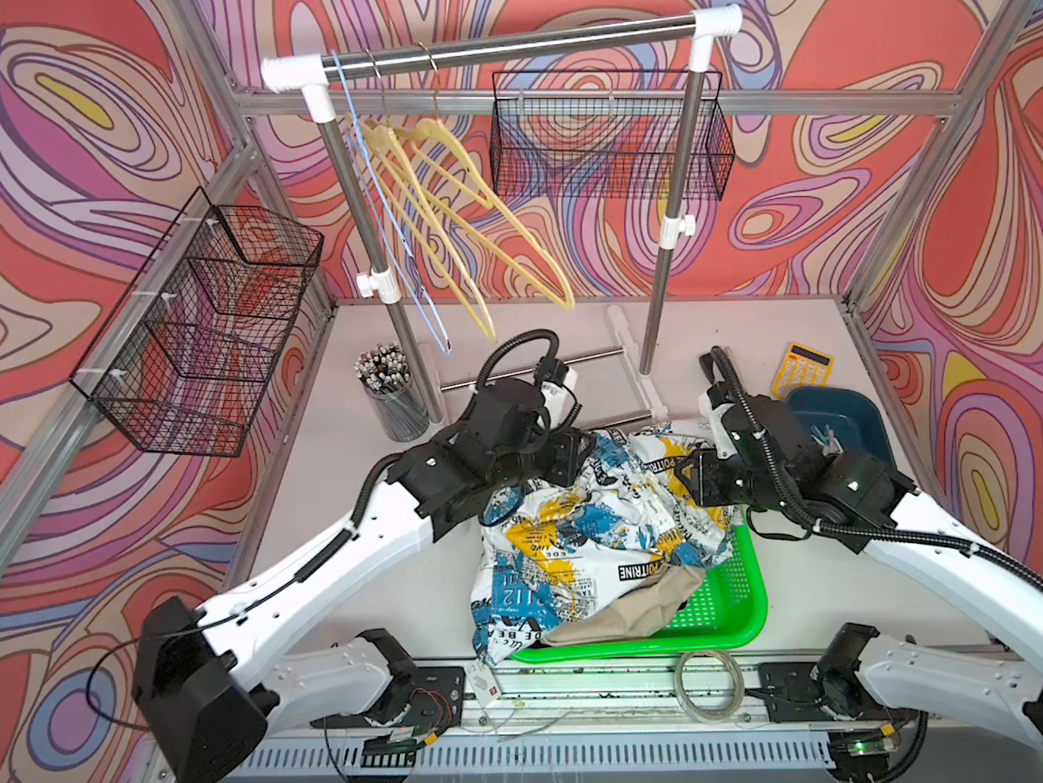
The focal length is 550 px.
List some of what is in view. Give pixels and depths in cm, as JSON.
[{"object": "clear tape roll", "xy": [682, 698], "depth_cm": 73.2}, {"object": "yellow calculator", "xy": [800, 366], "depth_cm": 109.1}]
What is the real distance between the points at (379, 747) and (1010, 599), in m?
0.735
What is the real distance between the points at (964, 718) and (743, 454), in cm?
32.5
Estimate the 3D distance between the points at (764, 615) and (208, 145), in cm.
107.5
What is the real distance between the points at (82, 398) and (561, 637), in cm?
62.7
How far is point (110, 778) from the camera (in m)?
0.669
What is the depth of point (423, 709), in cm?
73.3
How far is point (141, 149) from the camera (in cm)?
72.8
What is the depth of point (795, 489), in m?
0.531
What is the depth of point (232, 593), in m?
0.431
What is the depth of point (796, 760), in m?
0.709
